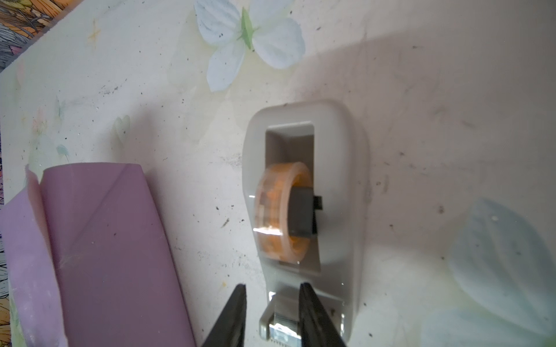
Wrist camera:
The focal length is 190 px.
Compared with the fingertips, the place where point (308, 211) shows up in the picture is higher.
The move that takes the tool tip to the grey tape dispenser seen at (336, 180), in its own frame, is 1.0 inches right, 2.1 inches up and 0.3 inches forward.
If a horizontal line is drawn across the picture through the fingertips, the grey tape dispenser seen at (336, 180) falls above it.
